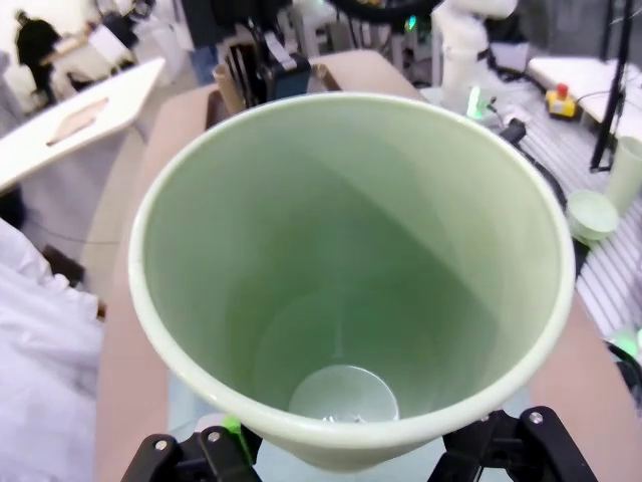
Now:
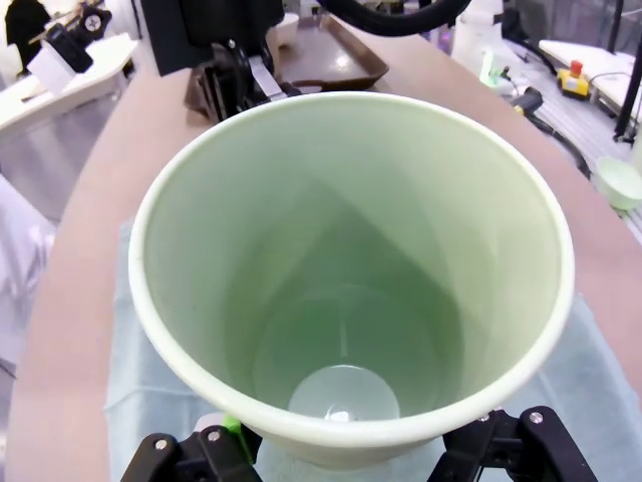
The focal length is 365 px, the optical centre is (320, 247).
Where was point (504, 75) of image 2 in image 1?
[490, 107]
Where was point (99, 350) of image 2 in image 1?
[160, 392]
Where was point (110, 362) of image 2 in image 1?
[169, 399]
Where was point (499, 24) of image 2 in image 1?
[483, 59]
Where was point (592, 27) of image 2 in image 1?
[593, 20]
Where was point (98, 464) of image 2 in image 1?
hidden
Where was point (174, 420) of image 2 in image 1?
hidden
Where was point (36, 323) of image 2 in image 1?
[106, 372]
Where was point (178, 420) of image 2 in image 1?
hidden
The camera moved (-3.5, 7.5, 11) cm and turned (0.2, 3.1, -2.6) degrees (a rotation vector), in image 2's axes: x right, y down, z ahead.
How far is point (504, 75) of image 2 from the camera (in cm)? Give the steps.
Match in image 1: (490, 107)
Lens distortion: too large to triangulate
Depth by eye ≈ 72.6 cm
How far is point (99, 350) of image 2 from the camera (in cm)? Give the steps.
Match in image 1: (160, 392)
Lens distortion: too large to triangulate
Depth by eye ≈ 24.0 cm
